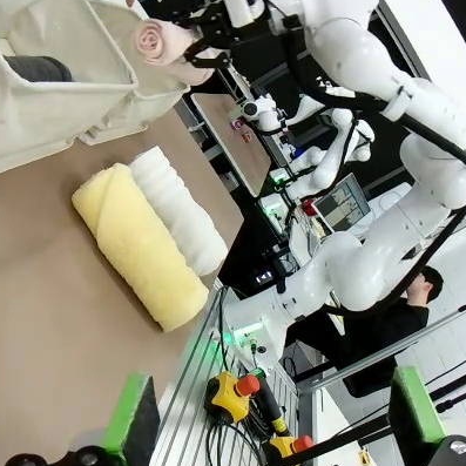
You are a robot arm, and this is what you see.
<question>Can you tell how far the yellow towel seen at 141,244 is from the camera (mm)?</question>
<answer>about 490 millimeters</answer>
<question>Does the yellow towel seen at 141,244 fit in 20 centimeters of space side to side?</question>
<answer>yes</answer>
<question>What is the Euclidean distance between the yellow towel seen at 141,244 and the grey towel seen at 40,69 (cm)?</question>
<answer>about 24.4 centimeters</answer>
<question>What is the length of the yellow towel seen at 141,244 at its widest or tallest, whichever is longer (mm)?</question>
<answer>about 213 millimeters</answer>
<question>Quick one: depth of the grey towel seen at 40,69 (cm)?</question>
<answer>about 40.7 centimeters</answer>
